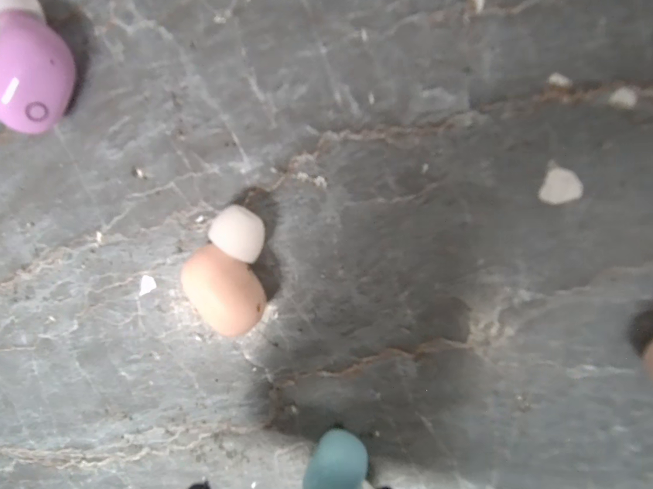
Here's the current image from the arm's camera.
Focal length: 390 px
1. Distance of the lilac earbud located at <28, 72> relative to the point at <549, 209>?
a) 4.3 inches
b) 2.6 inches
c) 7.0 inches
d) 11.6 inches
a
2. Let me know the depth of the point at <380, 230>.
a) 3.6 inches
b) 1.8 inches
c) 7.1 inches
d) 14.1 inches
a
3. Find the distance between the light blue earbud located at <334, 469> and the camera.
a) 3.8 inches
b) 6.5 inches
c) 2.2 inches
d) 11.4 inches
a
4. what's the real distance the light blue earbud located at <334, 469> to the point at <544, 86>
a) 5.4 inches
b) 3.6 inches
b
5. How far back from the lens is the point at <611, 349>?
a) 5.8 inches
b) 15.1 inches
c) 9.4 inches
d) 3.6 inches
d
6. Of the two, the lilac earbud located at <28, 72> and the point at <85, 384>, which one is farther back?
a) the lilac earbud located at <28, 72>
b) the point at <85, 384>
b
